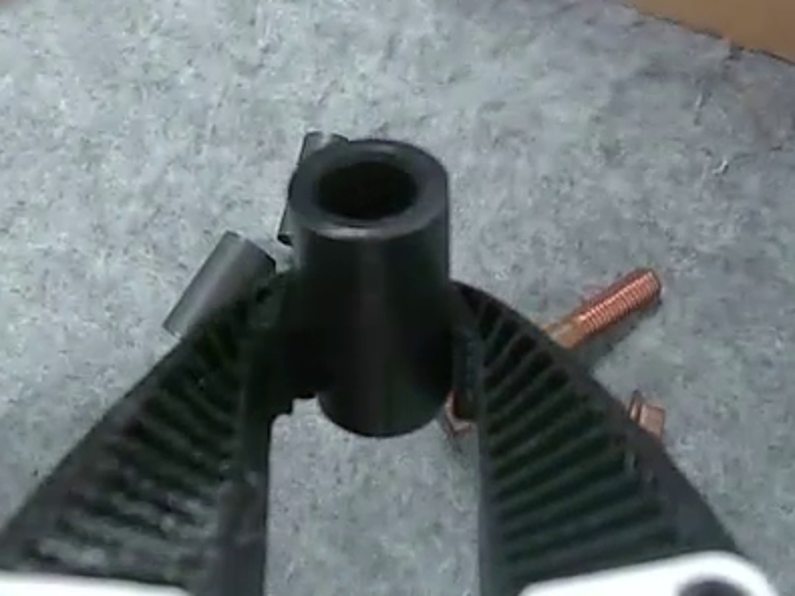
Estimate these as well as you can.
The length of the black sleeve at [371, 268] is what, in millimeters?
42 mm
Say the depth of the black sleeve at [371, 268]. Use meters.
0.11 m
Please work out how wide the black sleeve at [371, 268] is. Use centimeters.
2 cm
